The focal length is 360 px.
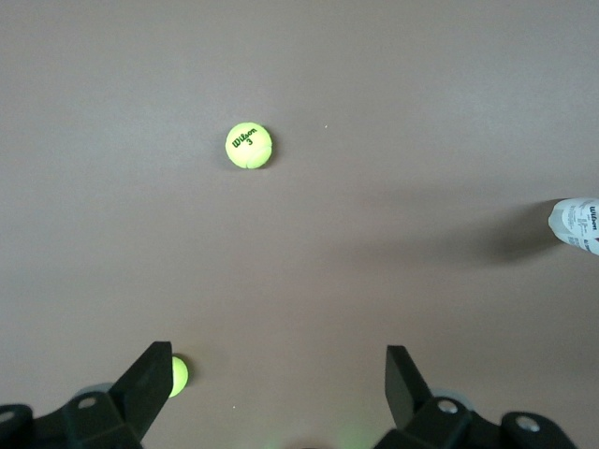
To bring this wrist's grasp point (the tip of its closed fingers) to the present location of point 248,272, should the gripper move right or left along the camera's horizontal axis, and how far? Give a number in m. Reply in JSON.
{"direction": "left", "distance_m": 0.082}

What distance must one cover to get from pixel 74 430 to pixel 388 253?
55.7 cm

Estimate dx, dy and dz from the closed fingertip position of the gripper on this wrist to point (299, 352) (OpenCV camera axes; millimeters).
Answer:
(4, 159, 484)

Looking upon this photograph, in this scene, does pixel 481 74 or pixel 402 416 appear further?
pixel 481 74

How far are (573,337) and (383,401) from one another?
13.98 inches

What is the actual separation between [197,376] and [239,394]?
82 mm

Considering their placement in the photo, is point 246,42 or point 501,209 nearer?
point 246,42

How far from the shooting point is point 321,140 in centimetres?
57.8

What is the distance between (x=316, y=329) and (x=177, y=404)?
0.302 m

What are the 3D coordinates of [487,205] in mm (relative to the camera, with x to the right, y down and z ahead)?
(304, -38, 595)

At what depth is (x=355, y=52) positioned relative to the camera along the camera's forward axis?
55.1cm

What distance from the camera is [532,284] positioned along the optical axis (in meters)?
0.619

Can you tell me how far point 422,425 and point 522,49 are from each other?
635mm

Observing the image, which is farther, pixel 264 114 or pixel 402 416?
pixel 264 114

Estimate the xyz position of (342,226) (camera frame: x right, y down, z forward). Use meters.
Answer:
(0.066, -0.003, 0.604)

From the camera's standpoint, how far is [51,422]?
10.4 centimetres

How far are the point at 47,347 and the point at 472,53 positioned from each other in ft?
2.870

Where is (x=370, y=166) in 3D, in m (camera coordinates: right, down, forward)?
(0.109, -0.101, 0.584)

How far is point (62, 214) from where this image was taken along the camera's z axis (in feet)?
1.982

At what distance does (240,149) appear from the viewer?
0.525 m

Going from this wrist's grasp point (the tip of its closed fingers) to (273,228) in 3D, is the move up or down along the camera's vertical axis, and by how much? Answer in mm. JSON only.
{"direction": "up", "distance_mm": 62}

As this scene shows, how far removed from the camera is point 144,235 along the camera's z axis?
2.002 feet

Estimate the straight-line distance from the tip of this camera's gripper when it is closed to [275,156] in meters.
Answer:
0.457

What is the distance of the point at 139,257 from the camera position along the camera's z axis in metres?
0.618

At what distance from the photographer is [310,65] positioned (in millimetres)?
555
